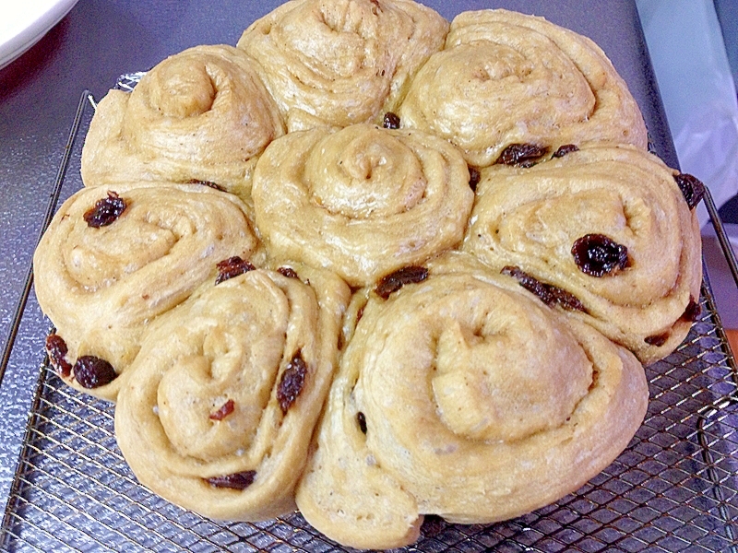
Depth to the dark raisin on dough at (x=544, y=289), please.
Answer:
270 millimeters.
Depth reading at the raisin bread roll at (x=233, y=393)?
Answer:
250 millimeters.
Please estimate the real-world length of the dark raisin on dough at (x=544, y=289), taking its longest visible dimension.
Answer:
29 millimeters.
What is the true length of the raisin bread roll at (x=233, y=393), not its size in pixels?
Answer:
78 millimeters.
